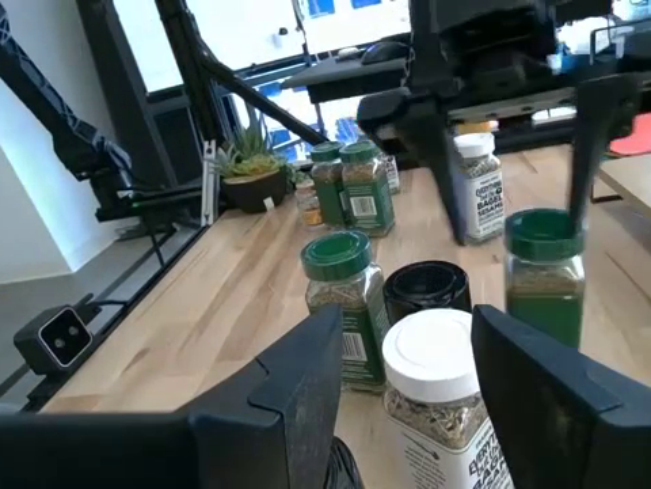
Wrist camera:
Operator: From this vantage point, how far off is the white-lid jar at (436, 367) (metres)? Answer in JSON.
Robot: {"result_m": 0.163}
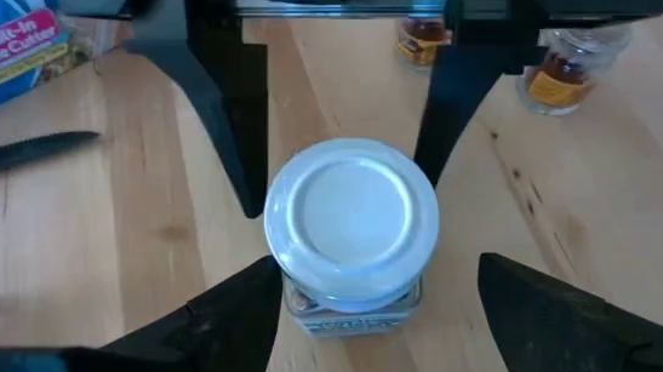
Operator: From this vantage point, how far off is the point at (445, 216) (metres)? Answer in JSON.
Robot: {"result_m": 0.210}
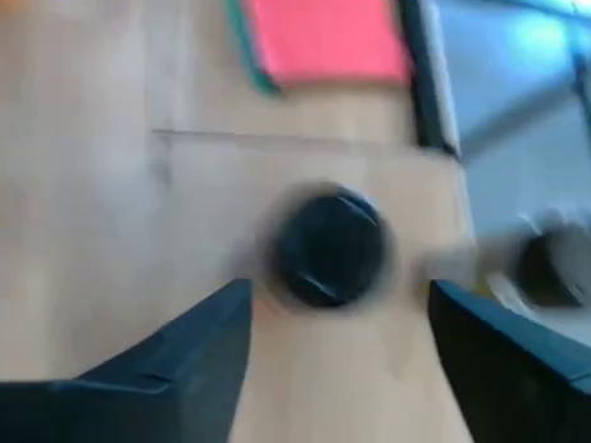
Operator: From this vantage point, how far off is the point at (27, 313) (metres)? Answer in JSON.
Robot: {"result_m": 0.233}
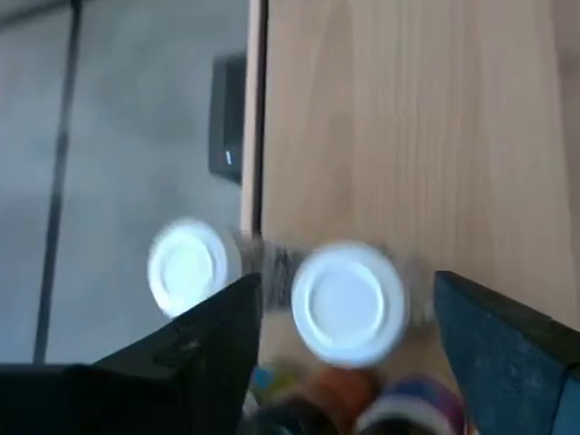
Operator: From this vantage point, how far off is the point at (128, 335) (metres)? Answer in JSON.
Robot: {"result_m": 1.438}
